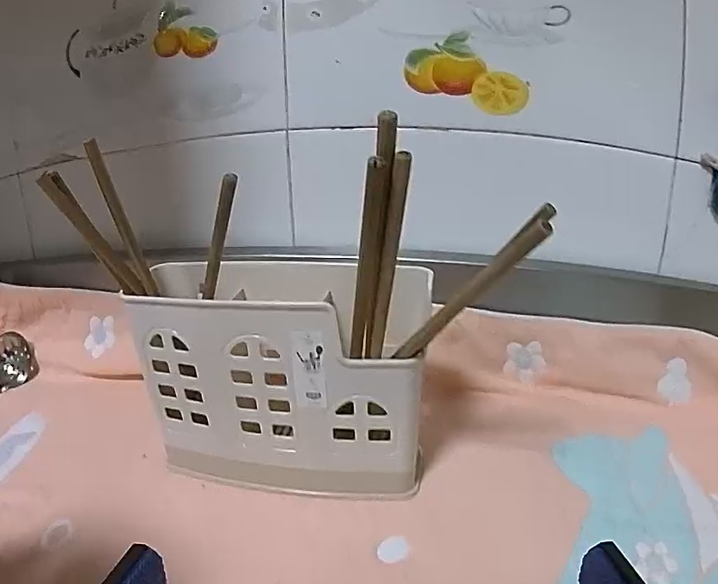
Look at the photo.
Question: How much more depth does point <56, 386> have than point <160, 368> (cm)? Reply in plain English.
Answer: The additional distance from the camera to point <56, 386>, beyond point <160, 368>, is 15.5 centimetres.

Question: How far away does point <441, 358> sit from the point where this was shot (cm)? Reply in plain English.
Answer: The range from the camera to point <441, 358> is 44.5 centimetres.

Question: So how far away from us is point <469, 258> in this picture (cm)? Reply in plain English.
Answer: Measured from the camera, point <469, 258> is 43.8 centimetres away.

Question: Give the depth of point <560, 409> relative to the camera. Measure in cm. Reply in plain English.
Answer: In this image, the depth of point <560, 409> is roughly 41.6 centimetres.

